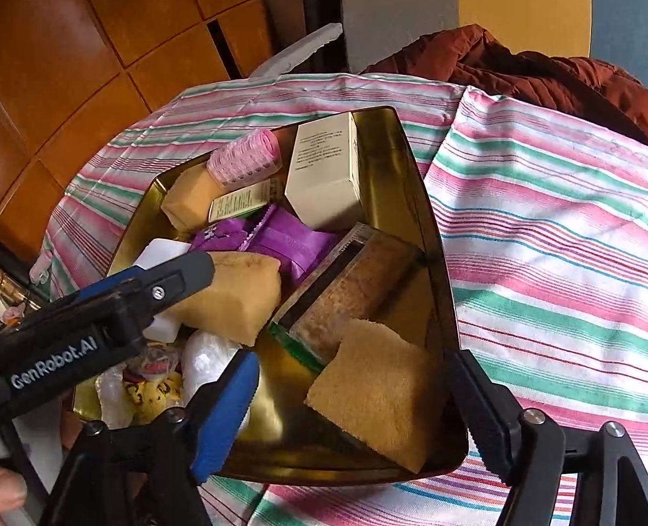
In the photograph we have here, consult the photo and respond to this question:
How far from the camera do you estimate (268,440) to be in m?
0.177

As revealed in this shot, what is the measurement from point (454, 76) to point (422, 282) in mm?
432

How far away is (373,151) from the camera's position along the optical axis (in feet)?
0.941

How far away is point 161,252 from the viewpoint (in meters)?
0.225

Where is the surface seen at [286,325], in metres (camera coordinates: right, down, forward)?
(-0.024, 0.039, 0.191)

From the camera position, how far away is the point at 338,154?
0.734 ft

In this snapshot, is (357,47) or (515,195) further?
(357,47)

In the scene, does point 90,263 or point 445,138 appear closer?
point 445,138

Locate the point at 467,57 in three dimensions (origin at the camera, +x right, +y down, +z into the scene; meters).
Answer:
(0.249, -0.380, 0.422)

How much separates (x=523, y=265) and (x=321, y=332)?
149mm

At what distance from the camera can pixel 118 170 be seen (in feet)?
1.782

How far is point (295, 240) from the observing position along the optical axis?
0.219 metres

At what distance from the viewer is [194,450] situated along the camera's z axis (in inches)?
2.46

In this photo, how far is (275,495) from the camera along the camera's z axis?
14.9cm

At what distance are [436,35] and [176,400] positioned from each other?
64.8 cm

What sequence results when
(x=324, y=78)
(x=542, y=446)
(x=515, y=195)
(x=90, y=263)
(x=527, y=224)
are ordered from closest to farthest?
1. (x=542, y=446)
2. (x=527, y=224)
3. (x=515, y=195)
4. (x=90, y=263)
5. (x=324, y=78)

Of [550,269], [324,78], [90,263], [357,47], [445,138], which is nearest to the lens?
[550,269]

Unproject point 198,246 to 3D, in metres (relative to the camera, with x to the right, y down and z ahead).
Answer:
(-0.101, -0.014, 0.232)

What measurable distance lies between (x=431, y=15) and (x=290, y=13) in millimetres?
755

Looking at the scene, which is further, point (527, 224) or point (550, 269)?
point (527, 224)

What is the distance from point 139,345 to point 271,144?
0.733 feet

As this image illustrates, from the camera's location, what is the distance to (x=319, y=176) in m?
0.217

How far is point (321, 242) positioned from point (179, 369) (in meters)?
0.137
